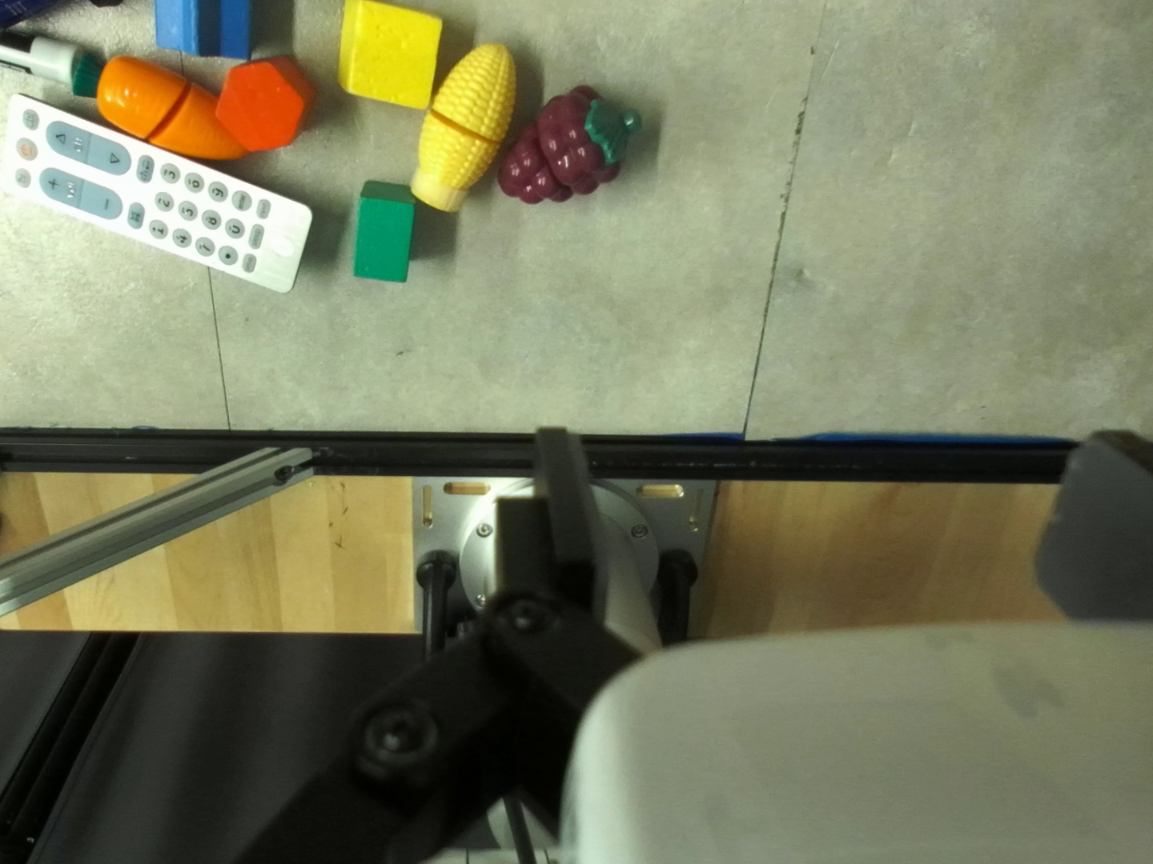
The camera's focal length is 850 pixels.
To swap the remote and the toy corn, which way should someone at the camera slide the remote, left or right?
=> right
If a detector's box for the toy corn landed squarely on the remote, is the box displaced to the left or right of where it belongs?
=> left
